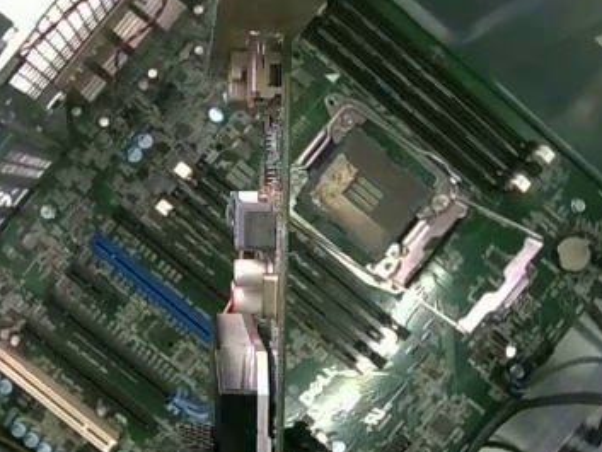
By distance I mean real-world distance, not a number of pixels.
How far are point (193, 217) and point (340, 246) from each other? About 8.4 centimetres.
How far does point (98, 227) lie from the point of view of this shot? About 36.3 centimetres.
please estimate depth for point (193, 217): About 36.8 centimetres.
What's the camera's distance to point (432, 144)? About 38.8 centimetres.
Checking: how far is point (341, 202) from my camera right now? About 38.1 centimetres.
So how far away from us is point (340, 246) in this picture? About 38.2 centimetres.
